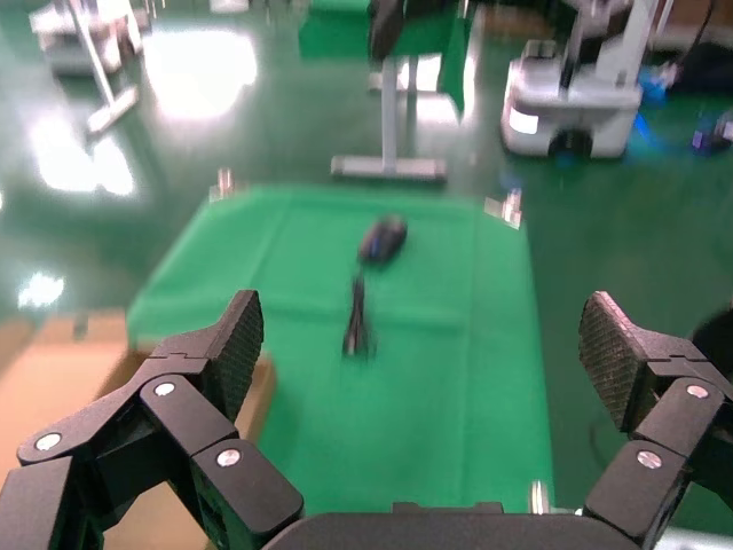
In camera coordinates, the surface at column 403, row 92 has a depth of 3.00 m.
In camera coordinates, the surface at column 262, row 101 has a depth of 2.94 m.
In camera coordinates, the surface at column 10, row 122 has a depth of 2.81 m.
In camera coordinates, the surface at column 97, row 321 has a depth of 0.69 m.
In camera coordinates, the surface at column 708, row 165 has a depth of 2.33 m.
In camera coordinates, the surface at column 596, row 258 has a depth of 1.88 m.
